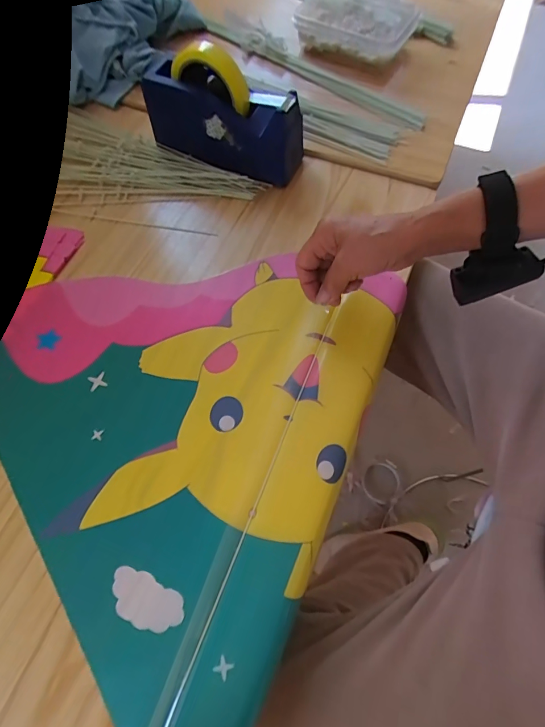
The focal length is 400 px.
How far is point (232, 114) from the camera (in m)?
0.474
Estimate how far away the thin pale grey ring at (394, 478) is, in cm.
85.2
